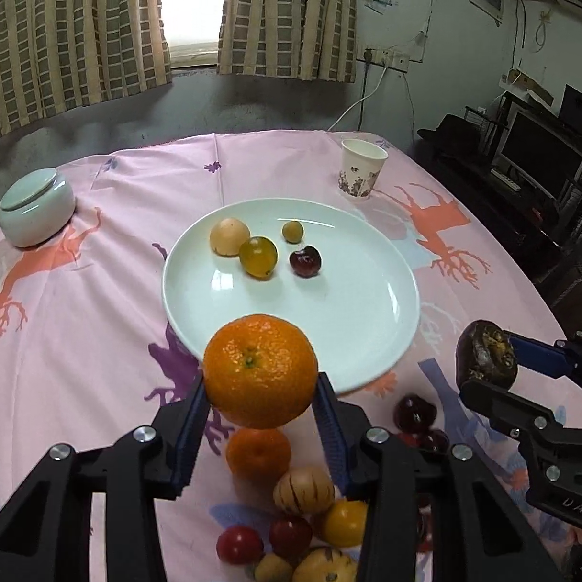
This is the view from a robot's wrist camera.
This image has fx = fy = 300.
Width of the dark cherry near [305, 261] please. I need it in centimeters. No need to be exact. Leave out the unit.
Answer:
3
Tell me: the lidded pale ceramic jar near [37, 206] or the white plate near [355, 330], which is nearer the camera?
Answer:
white plate
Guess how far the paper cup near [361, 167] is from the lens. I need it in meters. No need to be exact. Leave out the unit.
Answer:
0.37
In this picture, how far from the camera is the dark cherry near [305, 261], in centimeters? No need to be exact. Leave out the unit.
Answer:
30
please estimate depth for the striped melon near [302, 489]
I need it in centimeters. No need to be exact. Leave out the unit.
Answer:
16
